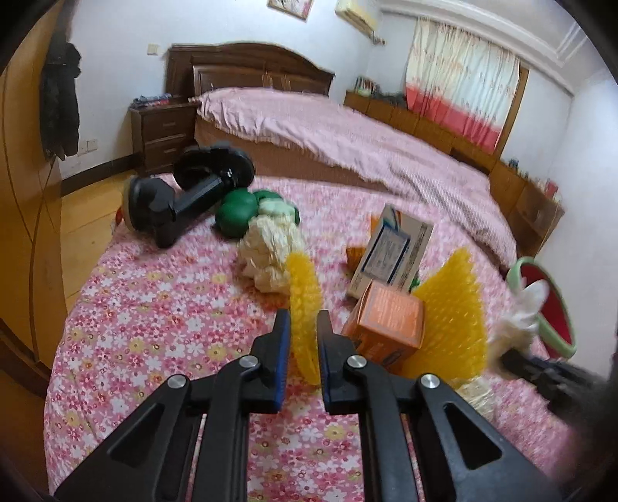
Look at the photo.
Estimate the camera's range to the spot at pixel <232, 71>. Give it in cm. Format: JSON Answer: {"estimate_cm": 148.4}
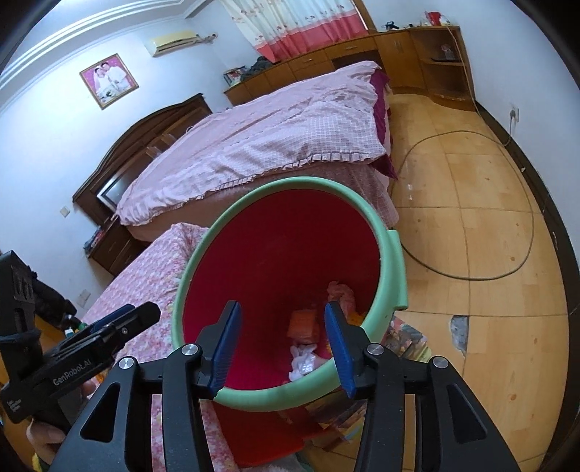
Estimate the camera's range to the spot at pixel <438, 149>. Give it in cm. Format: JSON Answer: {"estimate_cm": 104.8}
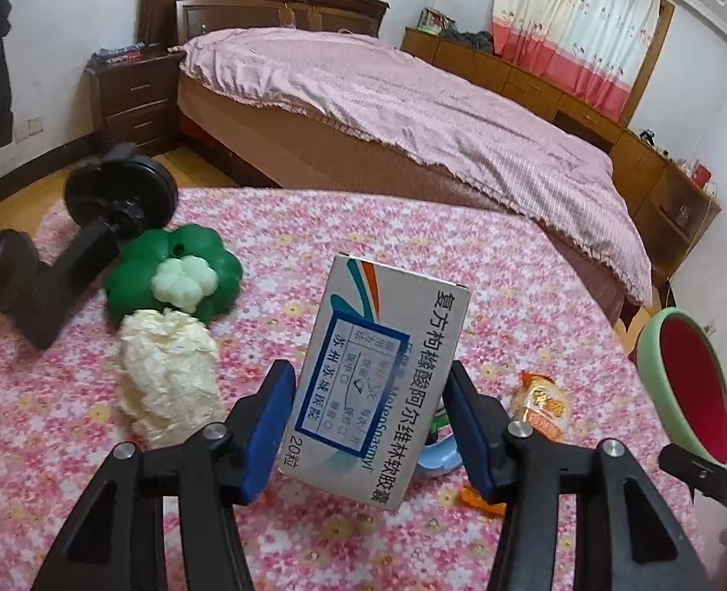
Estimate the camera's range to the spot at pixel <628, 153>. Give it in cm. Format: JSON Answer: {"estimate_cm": 186.6}
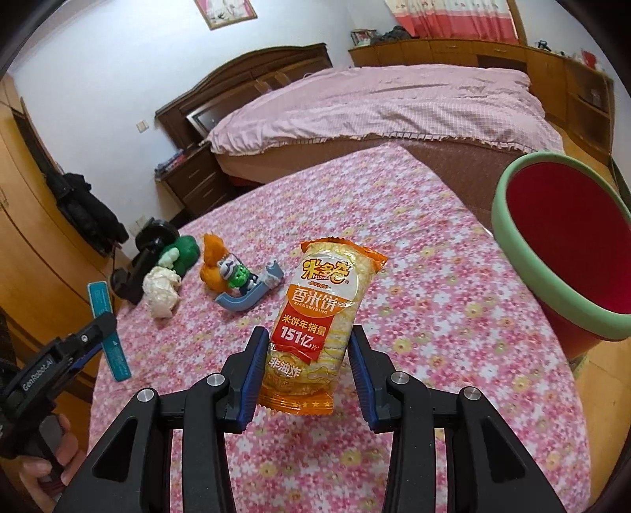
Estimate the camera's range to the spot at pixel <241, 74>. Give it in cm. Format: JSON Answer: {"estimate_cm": 164.2}
